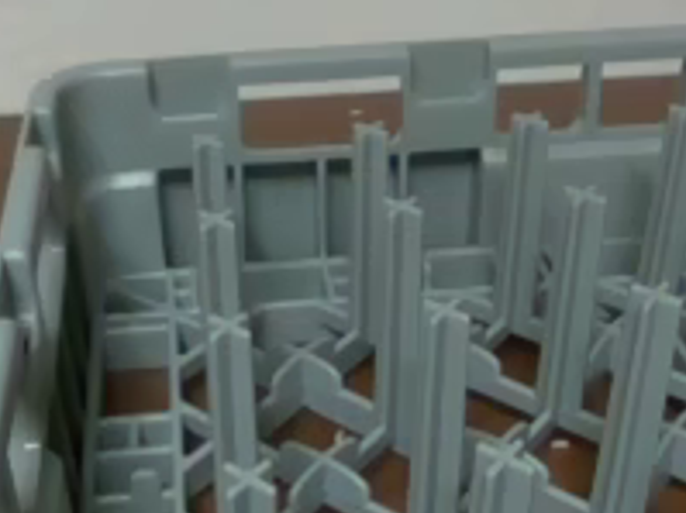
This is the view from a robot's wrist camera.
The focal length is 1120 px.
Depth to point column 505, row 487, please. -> 24.8 cm
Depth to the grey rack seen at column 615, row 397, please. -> 31.8 cm
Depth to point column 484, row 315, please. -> 42.2 cm
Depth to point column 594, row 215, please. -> 34.3 cm
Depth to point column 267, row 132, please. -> 43.8 cm
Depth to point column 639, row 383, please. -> 31.2 cm
